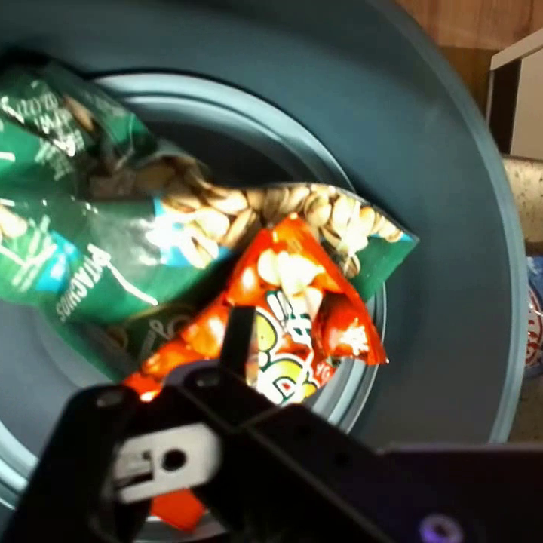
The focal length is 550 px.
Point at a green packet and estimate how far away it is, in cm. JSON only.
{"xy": [75, 217], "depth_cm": 22.0}
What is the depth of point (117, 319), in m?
0.236
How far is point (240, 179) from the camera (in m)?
0.271
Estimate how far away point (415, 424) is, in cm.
26.1
